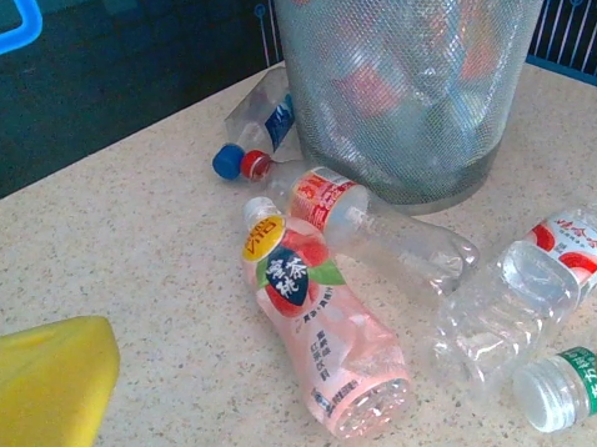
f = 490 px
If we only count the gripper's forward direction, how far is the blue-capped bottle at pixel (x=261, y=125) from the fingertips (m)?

~0.410 m

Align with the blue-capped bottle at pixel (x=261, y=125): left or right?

Left

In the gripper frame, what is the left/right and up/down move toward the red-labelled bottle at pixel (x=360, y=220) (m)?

Right by 0.005 m, down by 0.154 m

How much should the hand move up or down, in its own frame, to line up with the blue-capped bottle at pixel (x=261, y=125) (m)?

Down by 0.121 m

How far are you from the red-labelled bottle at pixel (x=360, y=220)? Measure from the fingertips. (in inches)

~12.6 in

